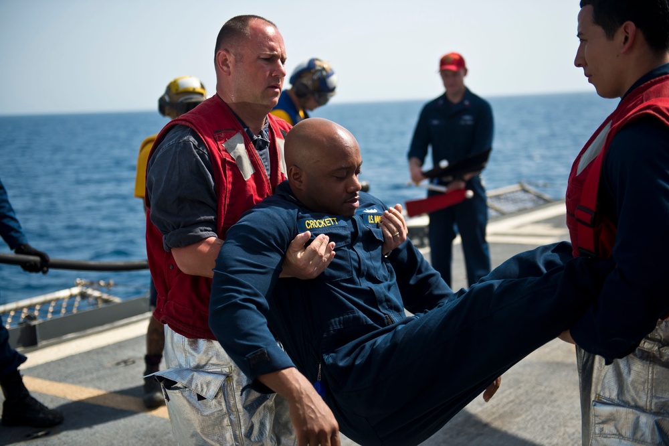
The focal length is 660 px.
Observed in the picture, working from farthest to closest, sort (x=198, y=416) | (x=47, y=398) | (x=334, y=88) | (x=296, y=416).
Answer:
(x=334, y=88)
(x=47, y=398)
(x=198, y=416)
(x=296, y=416)

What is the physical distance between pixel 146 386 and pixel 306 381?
273 centimetres

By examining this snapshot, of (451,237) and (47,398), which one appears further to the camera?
(451,237)

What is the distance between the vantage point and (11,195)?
4066 centimetres

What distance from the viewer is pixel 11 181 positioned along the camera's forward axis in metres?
49.3

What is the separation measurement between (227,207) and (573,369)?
3.23m

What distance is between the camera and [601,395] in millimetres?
2188

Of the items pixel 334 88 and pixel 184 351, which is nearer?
pixel 184 351

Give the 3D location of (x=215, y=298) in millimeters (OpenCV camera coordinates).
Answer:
(-378, 238, 2094)

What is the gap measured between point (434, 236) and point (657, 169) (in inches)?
182

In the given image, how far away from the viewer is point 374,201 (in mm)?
2756

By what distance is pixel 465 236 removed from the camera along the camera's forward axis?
6.24 m

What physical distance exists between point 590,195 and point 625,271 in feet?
0.95

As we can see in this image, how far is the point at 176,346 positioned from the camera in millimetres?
2652

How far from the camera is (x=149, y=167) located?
2568 mm

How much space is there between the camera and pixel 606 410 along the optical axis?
2.16 m

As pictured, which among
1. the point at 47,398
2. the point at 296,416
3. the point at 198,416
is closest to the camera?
the point at 296,416

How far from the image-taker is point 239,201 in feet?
8.27

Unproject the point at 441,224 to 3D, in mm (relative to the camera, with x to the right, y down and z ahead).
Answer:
(1032, 10, 6359)

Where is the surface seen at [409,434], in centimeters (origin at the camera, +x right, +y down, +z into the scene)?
(27, 76, 240)

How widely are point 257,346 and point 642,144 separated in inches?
49.0

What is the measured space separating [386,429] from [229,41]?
62.8 inches

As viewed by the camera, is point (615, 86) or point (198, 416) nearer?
point (615, 86)
